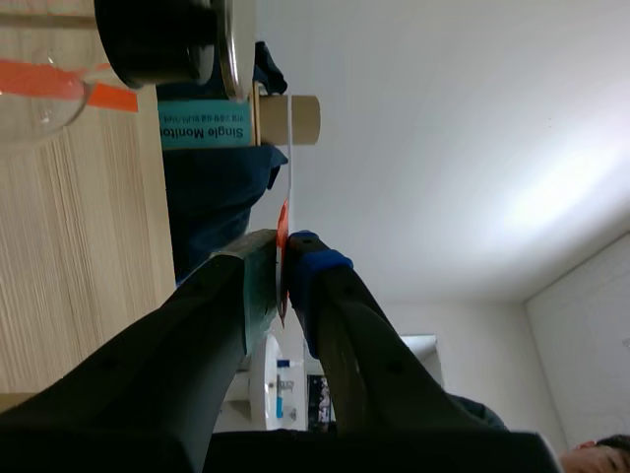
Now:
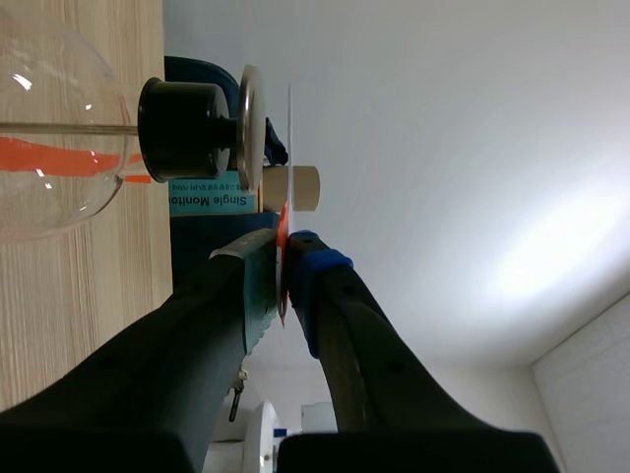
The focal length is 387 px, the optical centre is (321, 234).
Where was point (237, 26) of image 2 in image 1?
out of view
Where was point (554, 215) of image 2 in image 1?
[562, 153]
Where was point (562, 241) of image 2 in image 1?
[568, 181]
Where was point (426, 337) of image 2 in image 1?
[425, 275]
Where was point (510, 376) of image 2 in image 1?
[504, 313]
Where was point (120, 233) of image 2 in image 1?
[108, 163]
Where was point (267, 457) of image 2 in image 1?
[271, 385]
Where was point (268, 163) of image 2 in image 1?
[264, 91]
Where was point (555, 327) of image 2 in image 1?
[552, 266]
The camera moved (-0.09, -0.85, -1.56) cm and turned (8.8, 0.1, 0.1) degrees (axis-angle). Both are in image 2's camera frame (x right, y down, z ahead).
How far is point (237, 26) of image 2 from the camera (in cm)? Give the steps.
Same point in image 1: out of view, so can't triangulate
Estimated depth ~ 81.1 cm
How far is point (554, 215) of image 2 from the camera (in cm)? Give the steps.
Same point in image 1: (562, 153)
Lens distortion: small
Corrected for the turn = (562, 153) rotated by (-8.8, -0.1, -0.1) degrees = (556, 213)
Parallax in x = 556 - 554 = 2 px, too small to triangulate
Estimated depth ~ 130.4 cm
